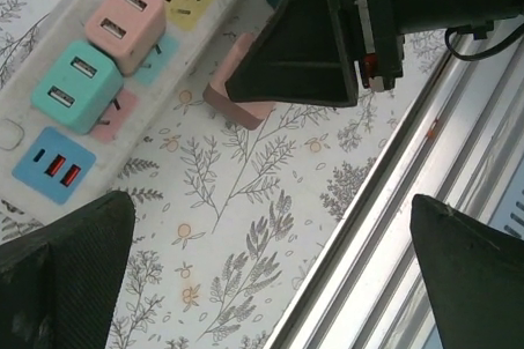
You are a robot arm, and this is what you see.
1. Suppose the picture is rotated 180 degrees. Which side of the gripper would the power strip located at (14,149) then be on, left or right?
Right
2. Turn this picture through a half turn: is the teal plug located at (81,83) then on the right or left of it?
Right
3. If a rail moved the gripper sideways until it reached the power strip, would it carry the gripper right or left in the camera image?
Left
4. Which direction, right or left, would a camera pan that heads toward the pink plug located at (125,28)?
Left
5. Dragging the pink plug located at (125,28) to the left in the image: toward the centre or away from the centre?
Away from the centre
